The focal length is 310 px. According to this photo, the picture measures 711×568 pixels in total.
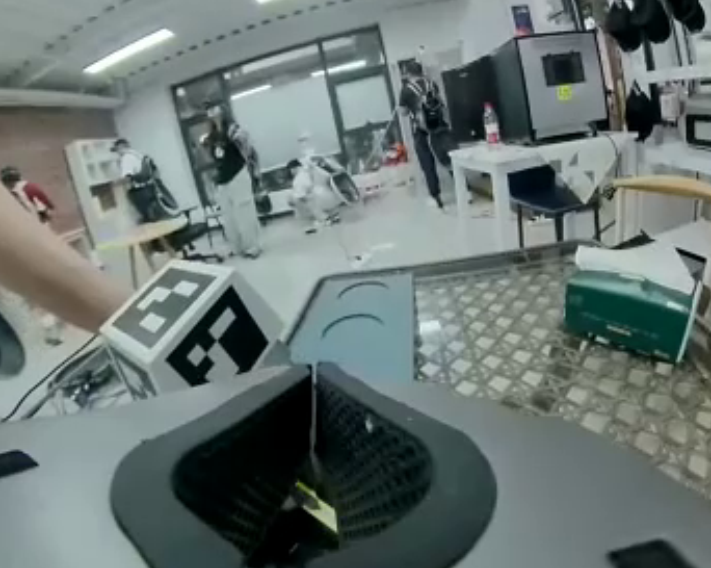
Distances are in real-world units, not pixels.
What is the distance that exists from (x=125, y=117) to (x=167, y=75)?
1.008 metres

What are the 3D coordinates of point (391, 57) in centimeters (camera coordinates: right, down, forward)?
(60.3, -308.0, 364.8)

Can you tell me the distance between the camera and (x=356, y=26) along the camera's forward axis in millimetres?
3422

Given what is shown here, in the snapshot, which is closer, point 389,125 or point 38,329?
point 38,329

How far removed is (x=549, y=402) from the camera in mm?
345

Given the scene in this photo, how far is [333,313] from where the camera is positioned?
0.463 metres

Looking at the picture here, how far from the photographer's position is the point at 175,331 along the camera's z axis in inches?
5.22

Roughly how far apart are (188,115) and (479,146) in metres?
4.330

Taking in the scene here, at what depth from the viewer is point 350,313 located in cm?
45.5

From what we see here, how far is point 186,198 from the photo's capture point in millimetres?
4376

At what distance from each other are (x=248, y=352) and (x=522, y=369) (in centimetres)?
36.6

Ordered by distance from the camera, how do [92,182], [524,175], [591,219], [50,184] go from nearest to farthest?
[524,175] < [591,219] < [50,184] < [92,182]

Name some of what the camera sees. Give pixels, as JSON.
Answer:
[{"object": "small teal carton", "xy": [633, 306]}]

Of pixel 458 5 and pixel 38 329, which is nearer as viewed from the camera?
pixel 38 329

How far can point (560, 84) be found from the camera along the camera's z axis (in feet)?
3.540

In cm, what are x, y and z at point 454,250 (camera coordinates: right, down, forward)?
(75.3, -23.6, 238.1)

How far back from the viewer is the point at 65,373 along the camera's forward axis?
1.419 meters

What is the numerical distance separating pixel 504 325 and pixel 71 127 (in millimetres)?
5186
